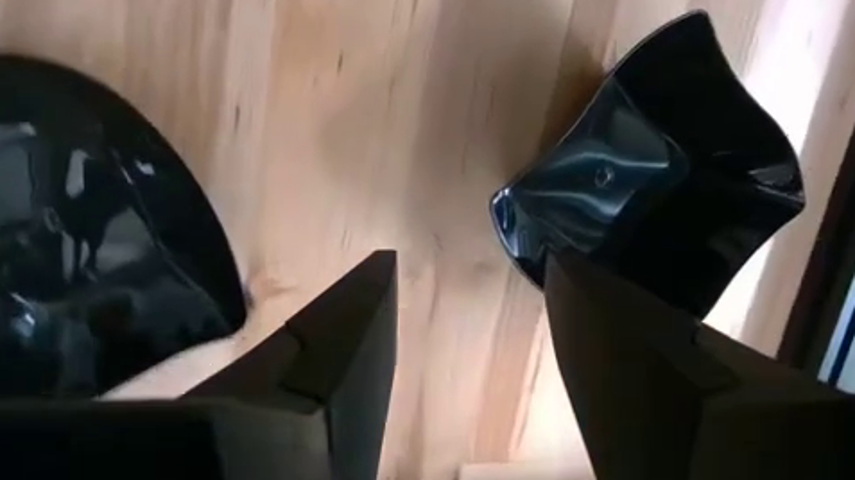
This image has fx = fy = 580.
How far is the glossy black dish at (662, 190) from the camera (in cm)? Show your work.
Actual size ~ 7.2 cm
Edge pixels: (583, 114), (742, 264)
Size in the image = sqrt((742 - 583)**2 + (264 - 114)**2) = 219 px
Depth = focal length * actual size / size in the image = 580 * 7.2 / 219 = 19.1 cm
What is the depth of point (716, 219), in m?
0.189
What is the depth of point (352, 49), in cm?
16.8
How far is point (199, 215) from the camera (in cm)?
16.2
